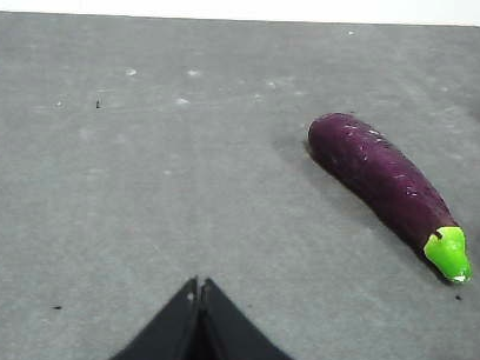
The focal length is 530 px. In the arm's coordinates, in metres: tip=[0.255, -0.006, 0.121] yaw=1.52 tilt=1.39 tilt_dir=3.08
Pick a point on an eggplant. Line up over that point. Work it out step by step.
Eggplant: at (346, 146)
Going straight down, the gripper lands: below the picture
Error right in the picture ~ 0.112 m
Error up in the picture ~ 0.247 m
Picture right, in the arm's axes = (cos(yaw), sin(yaw)) = (cos(1.52), sin(1.52)) = (0.051, 0.999)
Picture up, in the arm's axes = (-sin(yaw), cos(yaw)) = (-0.999, 0.051)
Move = error right * picture right + error up * picture up = 0.112 * (0.051, 0.999) + 0.247 * (-0.999, 0.051) = (-0.241, 0.124) m
New position = tip + move = (0.255, -0.006) + (-0.241, 0.124) = (0.014, 0.118) m
Distance to move = sqrt((-0.241)**2 + 0.124**2) = 0.271 m
Lined up already (within 0.02 m)? 0.271 >= 0.02, so no
